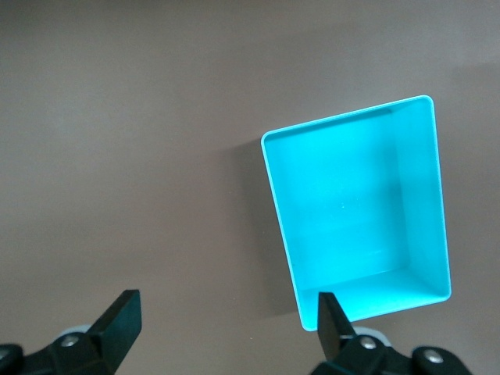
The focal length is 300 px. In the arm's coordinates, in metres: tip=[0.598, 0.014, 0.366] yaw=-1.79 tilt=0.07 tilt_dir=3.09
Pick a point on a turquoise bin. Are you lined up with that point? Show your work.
Turquoise bin: at (355, 179)
Where the gripper would land: (241, 184)
Gap right in the image ~ 0.200 m
Gap up in the image ~ 0.007 m
Image right, in the arm's axes = (cos(yaw), sin(yaw)) = (cos(-1.79), sin(-1.79)) = (-0.217, -0.976)
Image up, in the arm's axes = (-sin(yaw), cos(yaw)) = (0.976, -0.217)
Move = gap right * image right + gap up * image up = 0.200 * (-0.217, -0.976) + 0.007 * (0.976, -0.217) = (-0.037, -0.197) m
New position = tip + move = (0.598, 0.014) + (-0.037, -0.197) = (0.561, -0.183) m
Length of the move = sqrt((-0.037)**2 + (-0.197)**2) = 0.200 m
Lined up (within 0.02 m)? 0.200 >= 0.02, so no
